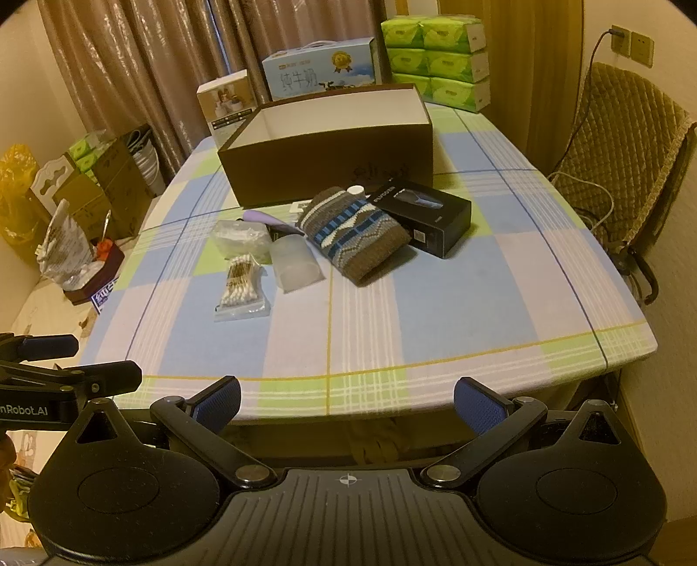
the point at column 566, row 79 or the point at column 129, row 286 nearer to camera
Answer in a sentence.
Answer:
Of the two, the point at column 566, row 79 and the point at column 129, row 286, the one nearest the camera is the point at column 129, row 286.
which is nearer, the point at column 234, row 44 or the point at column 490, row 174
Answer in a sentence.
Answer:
Weighing the point at column 234, row 44 against the point at column 490, row 174 for camera distance, the nearer is the point at column 490, row 174.
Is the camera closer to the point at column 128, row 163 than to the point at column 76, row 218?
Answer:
No
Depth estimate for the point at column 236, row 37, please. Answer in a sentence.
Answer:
In this image, the depth of the point at column 236, row 37 is roughly 1.12 m.
